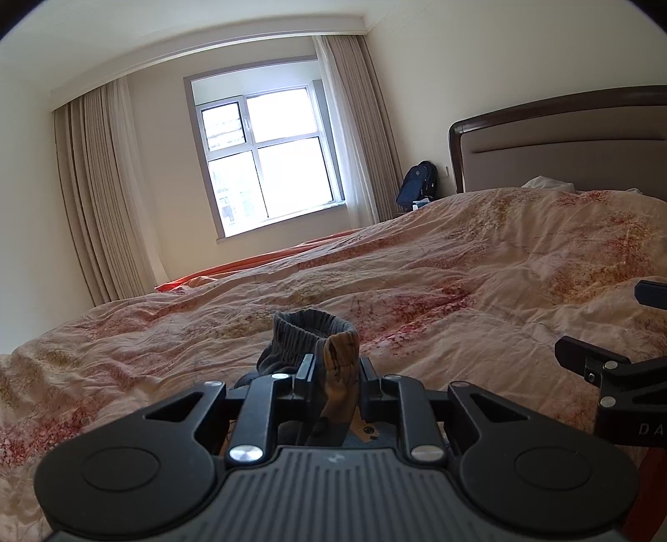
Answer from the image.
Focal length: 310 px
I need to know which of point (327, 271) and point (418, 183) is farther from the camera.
Point (418, 183).
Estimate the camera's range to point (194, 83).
225 cm.
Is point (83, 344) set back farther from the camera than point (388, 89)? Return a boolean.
False
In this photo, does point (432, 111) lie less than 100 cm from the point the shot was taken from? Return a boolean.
False
